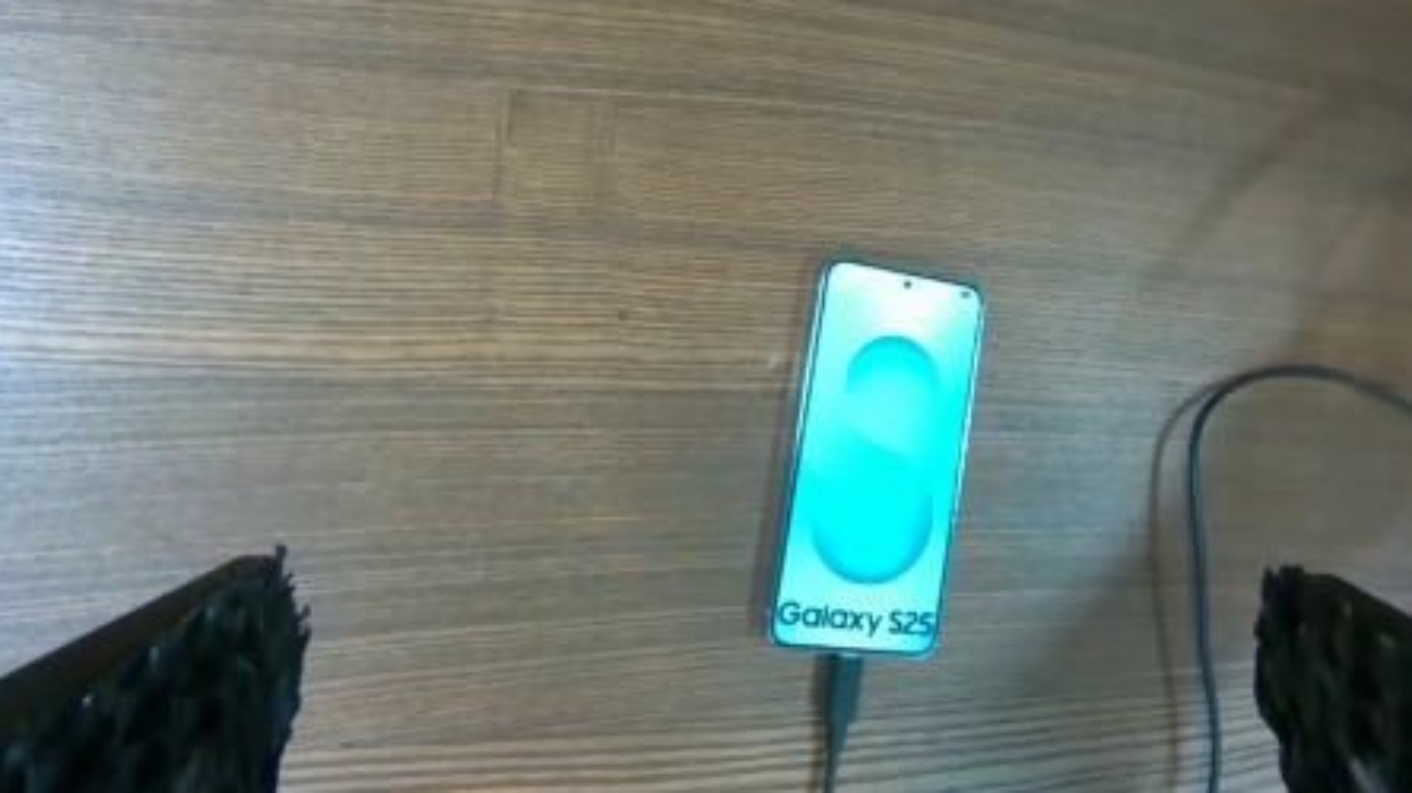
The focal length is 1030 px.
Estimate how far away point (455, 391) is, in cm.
34.9
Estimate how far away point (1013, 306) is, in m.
0.431
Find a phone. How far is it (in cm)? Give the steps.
Location: (877, 474)
Endpoints: (850, 652), (906, 272)
Size in the image = √((906 - 850)² + (652 - 272)²) = 384 px
Real size ≈ 14.5 cm
Distance from the camera = focal length × real size / size in the image = 1030 × 14.5 / 384 = 38.9 cm
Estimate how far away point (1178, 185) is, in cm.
46.7
